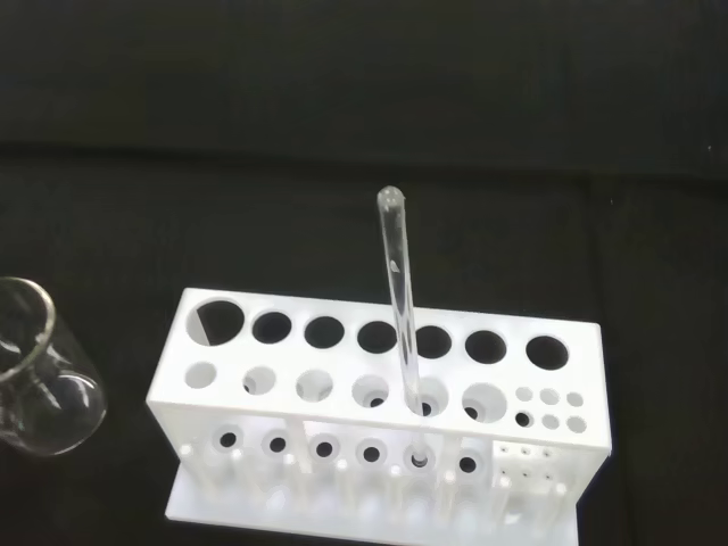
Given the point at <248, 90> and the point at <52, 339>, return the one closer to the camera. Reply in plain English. The point at <52, 339> is closer.
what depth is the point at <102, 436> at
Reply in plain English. Approximately 43 cm.
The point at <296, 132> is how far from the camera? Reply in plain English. Close to 59 cm.
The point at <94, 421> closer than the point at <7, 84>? yes
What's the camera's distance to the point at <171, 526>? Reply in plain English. Somewhere near 40 cm.
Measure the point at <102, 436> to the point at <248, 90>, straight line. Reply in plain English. Approximately 33 cm.
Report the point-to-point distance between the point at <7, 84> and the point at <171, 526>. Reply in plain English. 44 cm
